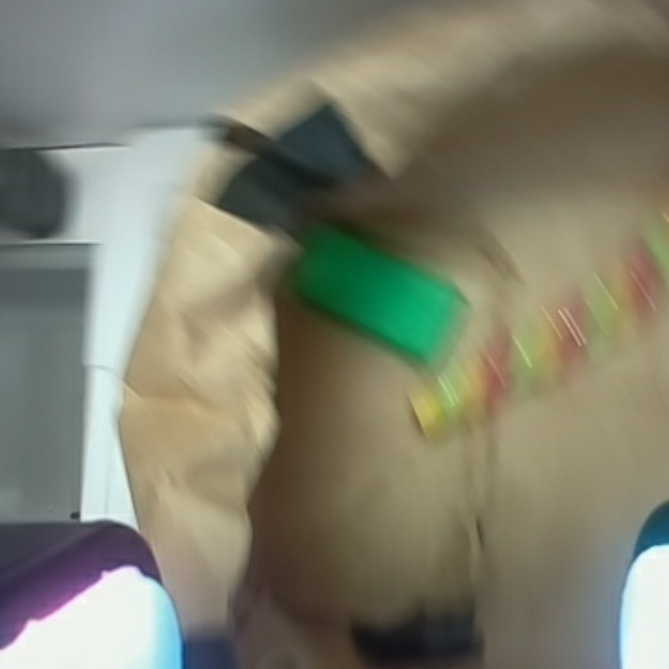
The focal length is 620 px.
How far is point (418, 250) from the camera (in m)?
0.24
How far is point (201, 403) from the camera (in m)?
0.15
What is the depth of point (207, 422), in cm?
14.9
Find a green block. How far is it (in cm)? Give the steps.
Location: (398, 304)
Endpoints: (360, 330), (396, 258)
Size in the image = √((396 − 360)² + (330 − 258)²) = 80 px
Actual size ≈ 3.0 cm
Distance = focal length × actual size / size in the image = 620 × 3.0 / 80 = 23.2 cm
